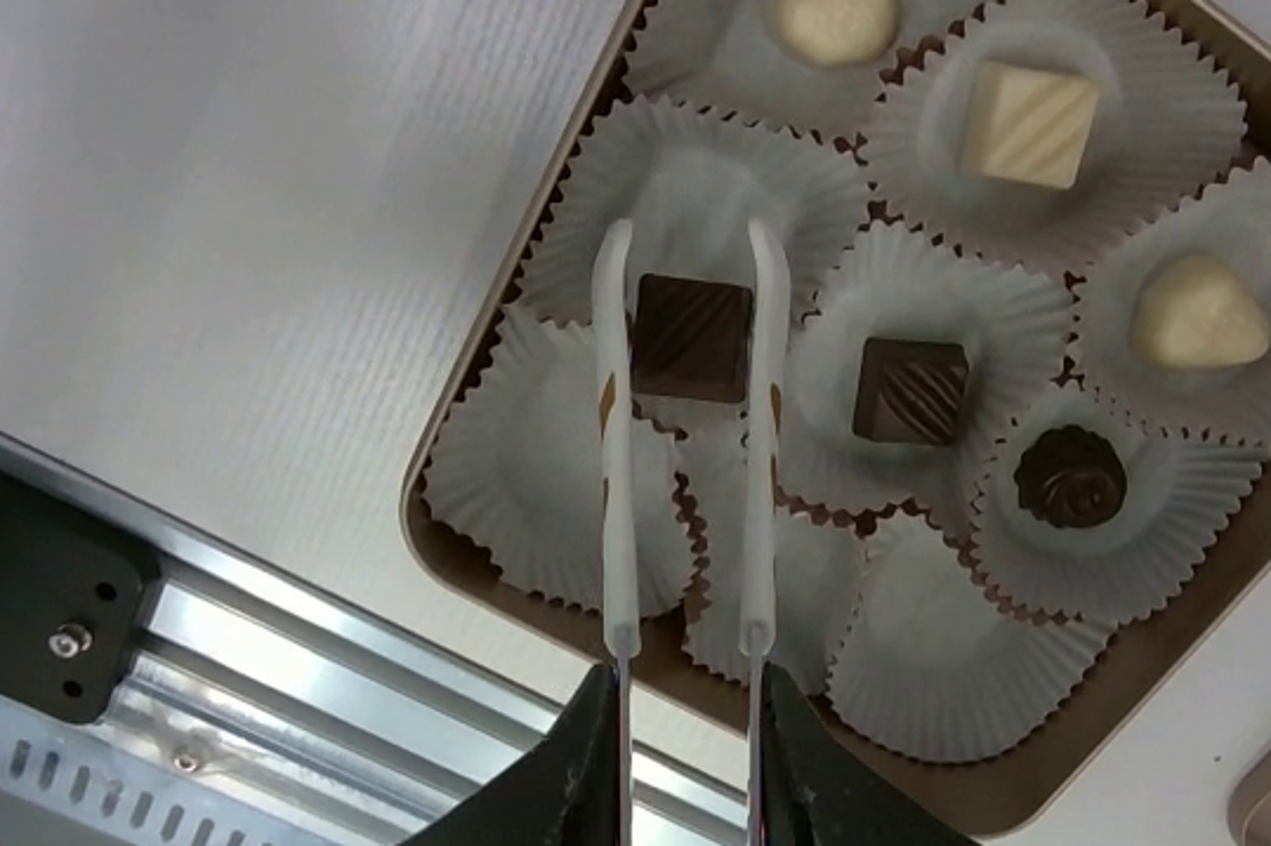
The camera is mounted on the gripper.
Q1. Tell me if the cream square at (x=1031, y=119) would slide into a 6 centimeters opening without touching the sides.
a) Yes b) No
A1. a)

Q2. Depth of the paper cup from the viewer?
a) 39.2 centimeters b) 7.9 centimeters c) 13.4 centimeters d) 23.0 centimeters
A2. d)

Q3. Can you estimate how far the box at (x=1019, y=802) is from the dark square at (x=689, y=333)?
a) 15.6 centimeters b) 4.3 centimeters c) 8.2 centimeters d) 29.8 centimeters
A3. a)

